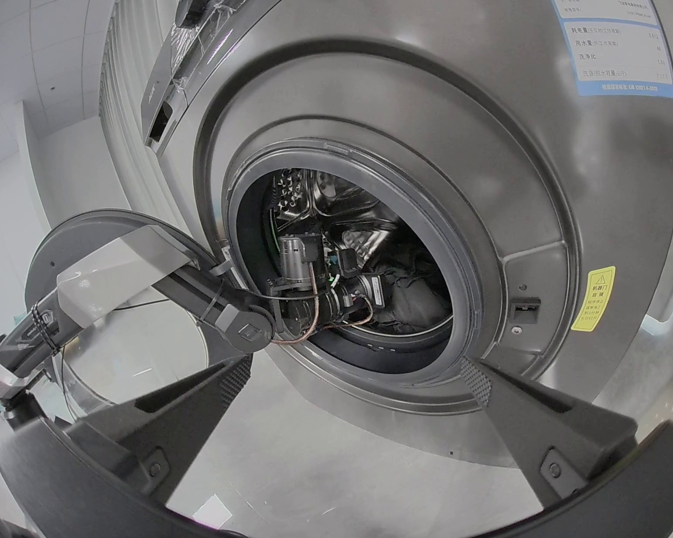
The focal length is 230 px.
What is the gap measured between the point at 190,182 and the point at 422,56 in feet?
1.046

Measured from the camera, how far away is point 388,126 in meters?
0.117

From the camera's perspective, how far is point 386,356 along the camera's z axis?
0.322 m

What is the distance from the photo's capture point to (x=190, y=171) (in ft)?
0.855

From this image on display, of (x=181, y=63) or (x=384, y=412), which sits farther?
(x=384, y=412)

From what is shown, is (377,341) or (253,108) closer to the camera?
(253,108)

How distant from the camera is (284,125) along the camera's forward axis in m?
0.157

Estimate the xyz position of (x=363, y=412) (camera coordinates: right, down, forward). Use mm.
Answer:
(52, 294, 423)

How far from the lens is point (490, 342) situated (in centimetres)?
16.6

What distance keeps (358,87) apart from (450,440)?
19.20 inches

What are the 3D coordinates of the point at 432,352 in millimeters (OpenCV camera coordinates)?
(118, 106, 264)

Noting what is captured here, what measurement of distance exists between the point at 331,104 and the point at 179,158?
0.861 feet

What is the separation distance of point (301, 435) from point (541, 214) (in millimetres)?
704

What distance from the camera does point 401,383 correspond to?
10.97 inches

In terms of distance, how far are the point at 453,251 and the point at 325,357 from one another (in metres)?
0.290

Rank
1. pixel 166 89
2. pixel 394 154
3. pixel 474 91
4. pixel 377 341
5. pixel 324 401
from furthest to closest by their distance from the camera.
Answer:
1. pixel 324 401
2. pixel 377 341
3. pixel 166 89
4. pixel 394 154
5. pixel 474 91

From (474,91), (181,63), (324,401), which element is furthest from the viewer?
(324,401)

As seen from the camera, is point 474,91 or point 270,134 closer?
point 474,91

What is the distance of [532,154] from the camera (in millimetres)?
80

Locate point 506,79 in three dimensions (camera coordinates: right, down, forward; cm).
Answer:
(7.8, -8.5, 6.5)

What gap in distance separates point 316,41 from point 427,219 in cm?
13.3

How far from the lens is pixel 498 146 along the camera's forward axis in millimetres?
89

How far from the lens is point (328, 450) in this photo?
0.496 metres
